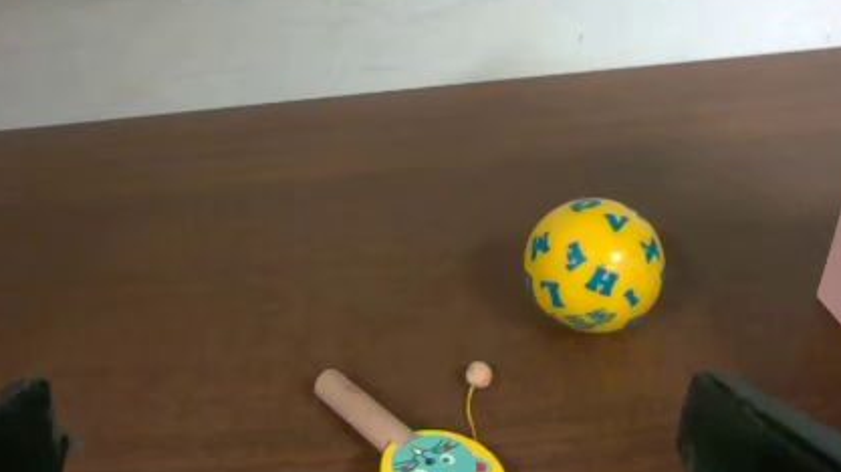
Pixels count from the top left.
**Tell me how wide the yellow ball is.**
6.4 cm

**Say the depth of the yellow ball.**
29.8 cm

